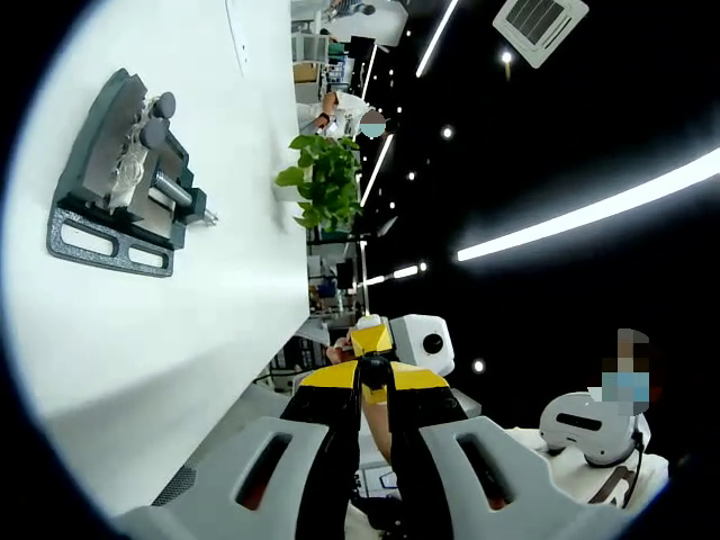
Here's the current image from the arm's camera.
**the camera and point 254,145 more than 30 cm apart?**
yes

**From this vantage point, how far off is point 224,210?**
~32.5 cm

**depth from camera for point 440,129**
~364.0 cm

